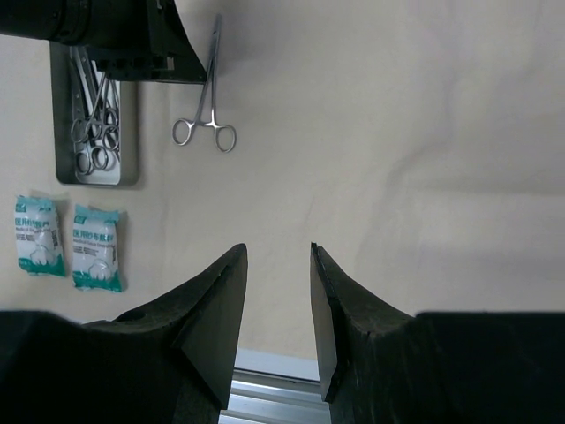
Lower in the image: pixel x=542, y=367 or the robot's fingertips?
In the image, pixel x=542, y=367 appears lower than the robot's fingertips.
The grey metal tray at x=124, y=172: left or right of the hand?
Left for the grey metal tray at x=124, y=172.
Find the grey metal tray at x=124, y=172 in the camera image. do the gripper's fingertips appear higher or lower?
The gripper's fingertips are lower in the camera image.
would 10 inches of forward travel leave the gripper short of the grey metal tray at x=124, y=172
no
